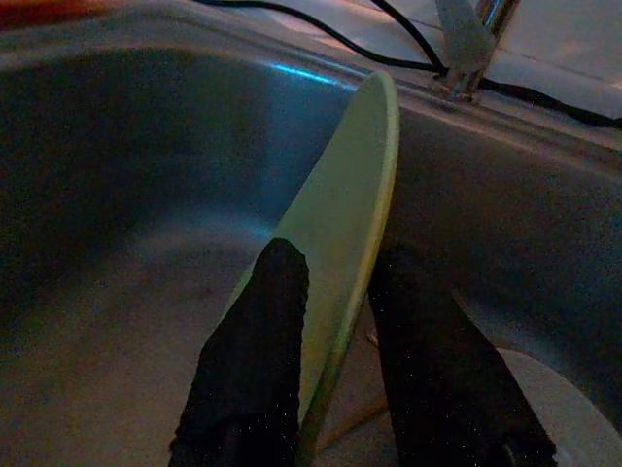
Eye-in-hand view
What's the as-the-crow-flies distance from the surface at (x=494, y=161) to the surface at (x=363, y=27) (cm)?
Approx. 16.7cm.
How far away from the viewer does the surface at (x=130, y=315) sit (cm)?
Approx. 29.9cm.
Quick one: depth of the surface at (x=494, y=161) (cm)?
Approx. 29.3cm.
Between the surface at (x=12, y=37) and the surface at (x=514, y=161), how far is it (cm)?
Approx. 33.5cm.
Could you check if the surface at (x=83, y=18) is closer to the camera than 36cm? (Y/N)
Y.
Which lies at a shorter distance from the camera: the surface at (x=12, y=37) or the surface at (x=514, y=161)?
The surface at (x=12, y=37).
